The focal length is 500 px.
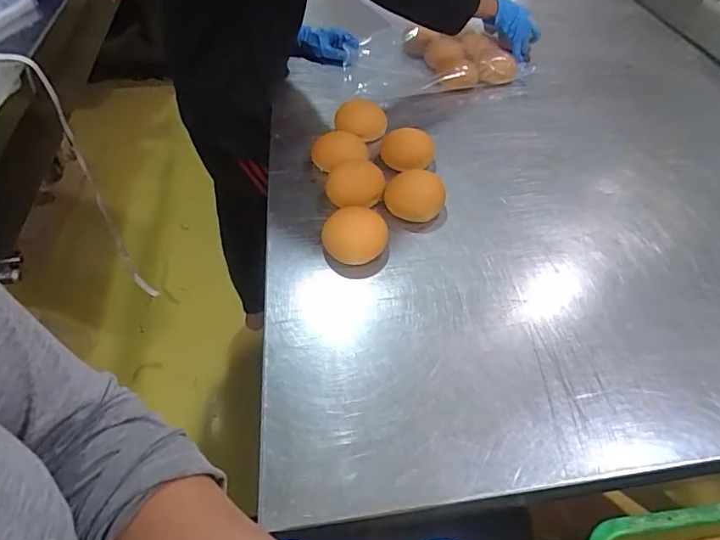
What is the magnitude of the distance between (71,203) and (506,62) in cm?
177.1

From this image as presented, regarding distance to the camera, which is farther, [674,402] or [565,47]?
[565,47]

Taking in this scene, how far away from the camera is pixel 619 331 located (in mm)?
594

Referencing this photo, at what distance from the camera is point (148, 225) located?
204.6cm

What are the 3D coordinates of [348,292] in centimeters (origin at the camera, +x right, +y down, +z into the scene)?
(-1.4, 2.8, 64.8)

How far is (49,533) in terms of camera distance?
0.211m

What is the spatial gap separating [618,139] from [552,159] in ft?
0.569

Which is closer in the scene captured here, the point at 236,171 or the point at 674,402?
the point at 674,402

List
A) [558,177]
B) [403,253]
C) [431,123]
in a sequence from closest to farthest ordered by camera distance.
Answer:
[403,253]
[558,177]
[431,123]

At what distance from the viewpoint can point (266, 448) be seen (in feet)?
1.677

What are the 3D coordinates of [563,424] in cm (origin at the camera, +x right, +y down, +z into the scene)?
(21.6, 16.4, 52.2)

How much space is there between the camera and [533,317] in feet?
2.008

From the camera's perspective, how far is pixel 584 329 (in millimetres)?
597

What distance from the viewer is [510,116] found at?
0.915 m

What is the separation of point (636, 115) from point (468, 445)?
0.828 meters

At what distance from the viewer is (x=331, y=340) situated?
604mm

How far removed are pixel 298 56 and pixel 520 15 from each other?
0.481 m

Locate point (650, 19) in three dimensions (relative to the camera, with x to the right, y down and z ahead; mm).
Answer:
(737, -633, 1179)

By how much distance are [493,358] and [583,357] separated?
10.6 centimetres

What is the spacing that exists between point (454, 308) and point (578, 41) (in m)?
0.996

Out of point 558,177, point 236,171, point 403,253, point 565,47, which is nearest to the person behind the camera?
point 403,253

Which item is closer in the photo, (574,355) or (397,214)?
(574,355)

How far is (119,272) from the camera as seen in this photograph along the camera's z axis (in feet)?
6.080
